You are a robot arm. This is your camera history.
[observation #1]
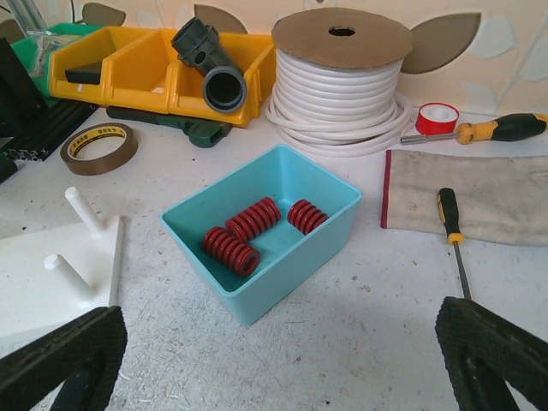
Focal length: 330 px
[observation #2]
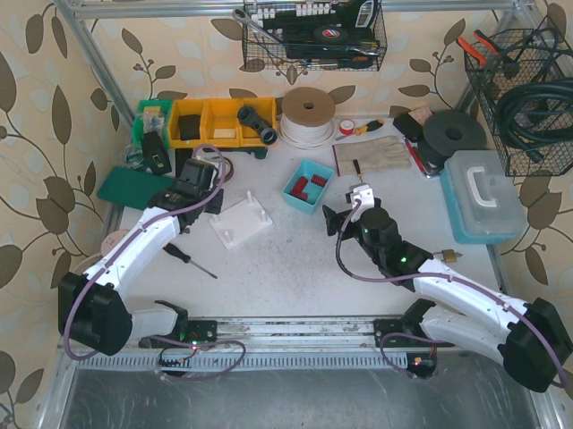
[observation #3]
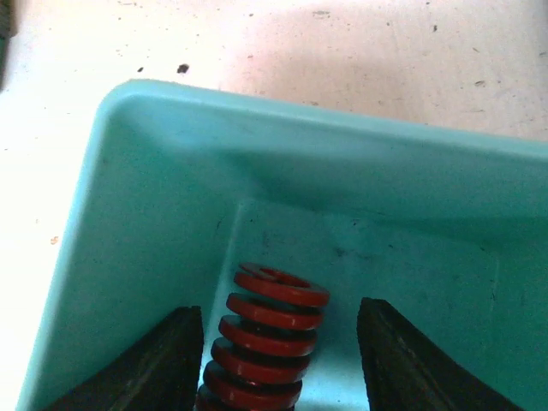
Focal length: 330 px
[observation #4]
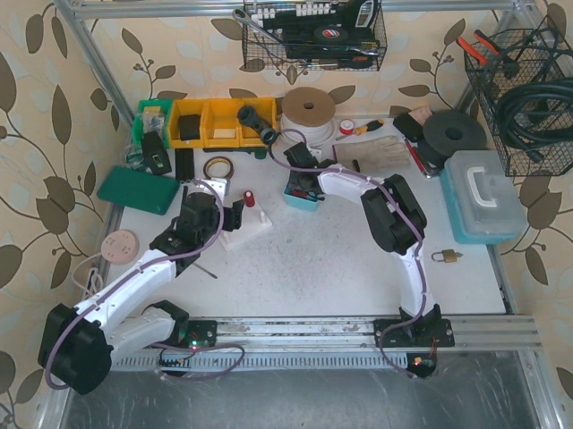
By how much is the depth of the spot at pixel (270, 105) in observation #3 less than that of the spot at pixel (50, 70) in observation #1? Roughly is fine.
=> 48 centimeters
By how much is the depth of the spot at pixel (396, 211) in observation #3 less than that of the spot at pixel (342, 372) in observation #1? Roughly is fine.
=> 16 centimeters
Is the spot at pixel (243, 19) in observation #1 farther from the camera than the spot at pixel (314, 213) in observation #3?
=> Yes
